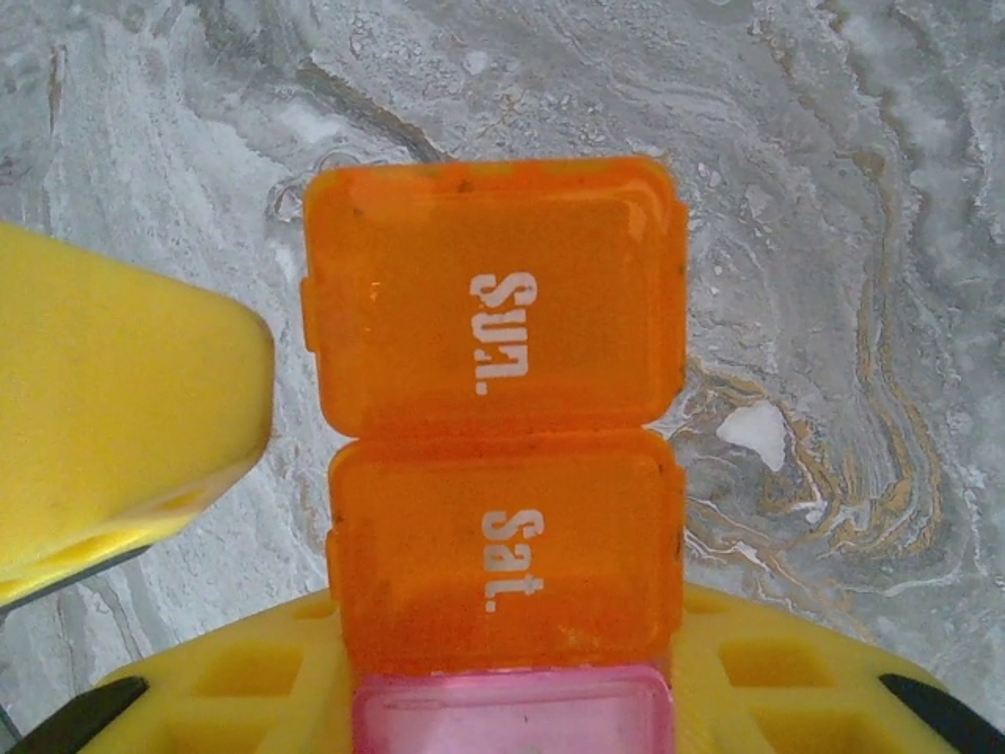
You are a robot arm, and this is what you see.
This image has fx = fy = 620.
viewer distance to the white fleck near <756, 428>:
19.1 cm.
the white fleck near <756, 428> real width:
1.8 cm.
